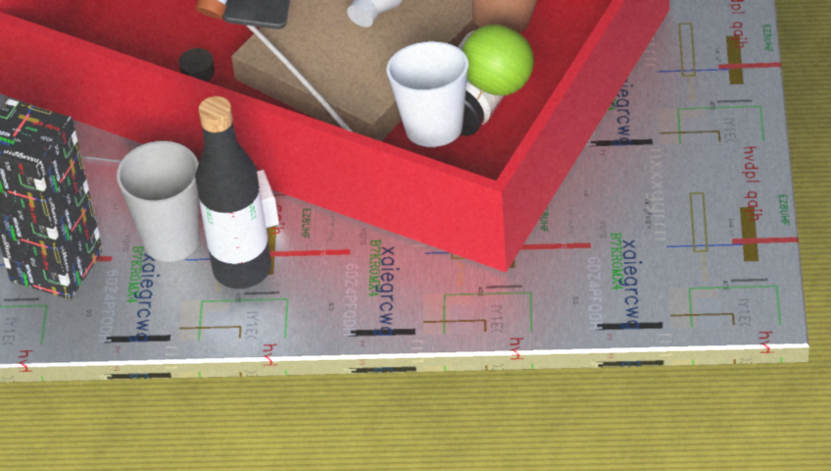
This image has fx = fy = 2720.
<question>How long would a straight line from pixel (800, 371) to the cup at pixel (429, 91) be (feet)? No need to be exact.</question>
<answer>4</answer>
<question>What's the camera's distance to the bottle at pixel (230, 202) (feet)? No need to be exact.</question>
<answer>9</answer>
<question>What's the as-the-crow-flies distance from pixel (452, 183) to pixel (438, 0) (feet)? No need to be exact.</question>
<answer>1</answer>
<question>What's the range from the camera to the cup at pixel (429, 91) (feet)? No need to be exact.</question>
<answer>9</answer>
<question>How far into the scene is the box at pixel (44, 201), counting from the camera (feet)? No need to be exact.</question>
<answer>9</answer>
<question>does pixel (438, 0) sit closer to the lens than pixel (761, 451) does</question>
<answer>yes</answer>
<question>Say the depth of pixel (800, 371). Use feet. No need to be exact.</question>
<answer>12</answer>
